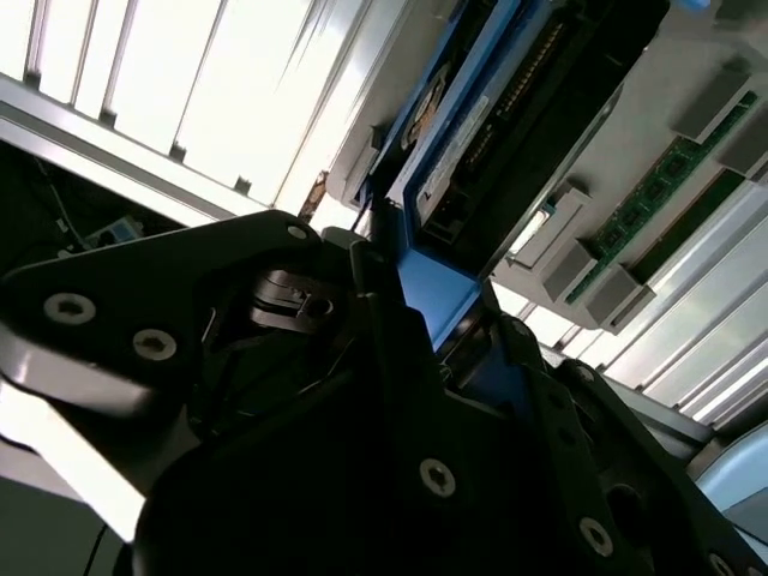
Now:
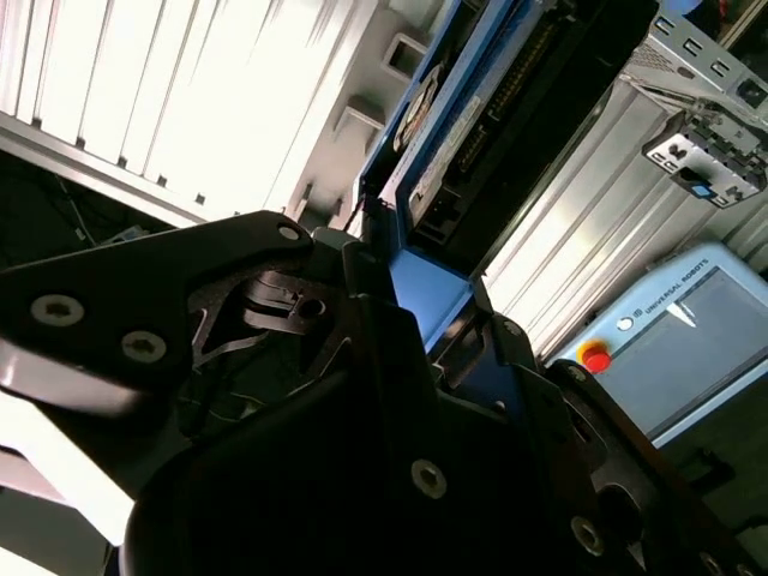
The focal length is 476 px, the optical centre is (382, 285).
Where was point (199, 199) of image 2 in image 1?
[177, 154]
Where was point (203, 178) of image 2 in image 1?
[183, 112]
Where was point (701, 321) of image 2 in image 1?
out of view
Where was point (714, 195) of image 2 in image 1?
out of view
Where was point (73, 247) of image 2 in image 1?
[52, 242]
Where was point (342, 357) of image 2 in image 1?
on the gripper
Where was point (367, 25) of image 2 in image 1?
out of view
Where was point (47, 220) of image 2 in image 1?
[21, 209]
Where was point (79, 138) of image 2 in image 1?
out of view
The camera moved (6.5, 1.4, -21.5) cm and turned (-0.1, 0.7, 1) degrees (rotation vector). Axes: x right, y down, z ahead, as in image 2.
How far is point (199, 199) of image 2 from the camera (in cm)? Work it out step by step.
Match in image 1: (177, 154)
Lens distortion: small
Without the rotation = (177, 154) rotated by (0.1, -0.7, -1) degrees = (168, 156)
Disparity in y = 156 - 199 = -43 px
Pixels from centre = 156 - 285 = -129 px
Depth = (focal length * move down - pixels from centre * move ahead) / disparity = (476 * 1.4 - (-129) * (-21.5)) / (-43) = (666.4 - 2773.5) / (-43) = -2107.1 / (-43) = 49.0 cm
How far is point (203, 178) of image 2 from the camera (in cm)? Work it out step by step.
Match in image 1: (183, 112)
Lens distortion: small
Without the rotation = (183, 112) rotated by (0.1, -0.7, -1) degrees = (173, 114)
Disparity in y = 114 - 178 = -64 px
Pixels from centre = 114 - 285 = -171 px
Depth = (focal length * move down - pixels from centre * move ahead) / disparity = (476 * 1.4 - (-171) * (-21.5)) / (-64) = (666.4 - 3676.5) / (-64) = -3010.1 / (-64) = 47.0 cm
